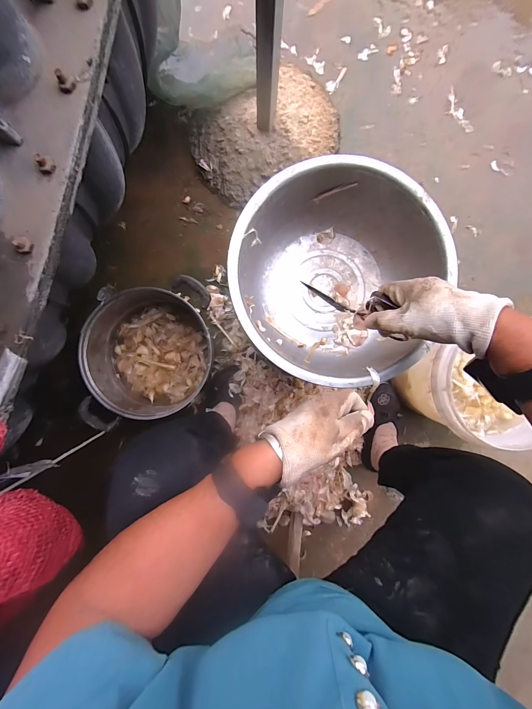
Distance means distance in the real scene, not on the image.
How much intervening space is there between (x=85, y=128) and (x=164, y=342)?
45.5cm

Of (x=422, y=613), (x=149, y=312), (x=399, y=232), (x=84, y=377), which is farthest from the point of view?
(x=149, y=312)

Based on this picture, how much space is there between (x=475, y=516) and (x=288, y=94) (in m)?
0.956

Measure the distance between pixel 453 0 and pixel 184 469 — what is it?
1305 mm

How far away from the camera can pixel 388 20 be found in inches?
28.45

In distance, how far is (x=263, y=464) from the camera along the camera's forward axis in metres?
0.254

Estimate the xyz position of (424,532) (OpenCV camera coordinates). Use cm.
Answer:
(20.1, 22.5, 34.2)

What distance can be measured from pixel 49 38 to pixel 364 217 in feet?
1.368

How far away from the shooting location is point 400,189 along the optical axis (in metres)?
0.381

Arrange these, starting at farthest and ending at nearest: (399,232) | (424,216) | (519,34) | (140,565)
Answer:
(519,34), (399,232), (424,216), (140,565)

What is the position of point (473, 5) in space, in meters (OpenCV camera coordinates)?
(0.555, -0.934, 0.723)

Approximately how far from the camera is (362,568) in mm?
389

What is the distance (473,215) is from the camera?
2.459ft

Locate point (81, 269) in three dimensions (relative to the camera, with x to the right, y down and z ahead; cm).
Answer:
(-28.4, -13.1, 41.7)

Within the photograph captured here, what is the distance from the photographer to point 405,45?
732 mm

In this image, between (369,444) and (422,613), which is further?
(369,444)

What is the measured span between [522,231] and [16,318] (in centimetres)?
109.5

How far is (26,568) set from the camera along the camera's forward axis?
24.6 centimetres

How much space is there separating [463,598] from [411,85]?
44.15 inches

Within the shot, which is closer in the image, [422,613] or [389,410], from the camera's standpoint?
[422,613]

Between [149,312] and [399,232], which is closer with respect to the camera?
[399,232]

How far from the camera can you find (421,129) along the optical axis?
2.452 feet

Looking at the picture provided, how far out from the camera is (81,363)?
56.8 cm
